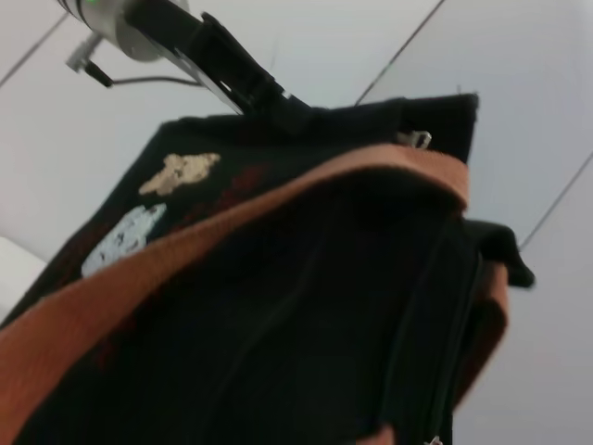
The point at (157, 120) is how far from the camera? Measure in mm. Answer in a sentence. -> The camera depth at the point at (157, 120) is 810 mm.
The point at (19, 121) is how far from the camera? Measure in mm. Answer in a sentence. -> The camera depth at the point at (19, 121) is 713 mm.
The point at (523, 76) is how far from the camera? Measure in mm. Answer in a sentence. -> The camera depth at the point at (523, 76) is 807 mm.
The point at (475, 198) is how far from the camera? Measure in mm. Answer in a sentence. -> The camera depth at the point at (475, 198) is 745 mm.
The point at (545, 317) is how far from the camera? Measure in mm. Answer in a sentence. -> The camera depth at the point at (545, 317) is 613 mm.
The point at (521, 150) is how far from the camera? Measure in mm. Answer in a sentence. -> The camera depth at the point at (521, 150) is 745 mm.
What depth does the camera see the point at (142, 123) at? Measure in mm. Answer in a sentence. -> The z-distance from the camera to the point at (142, 123) is 800 mm.
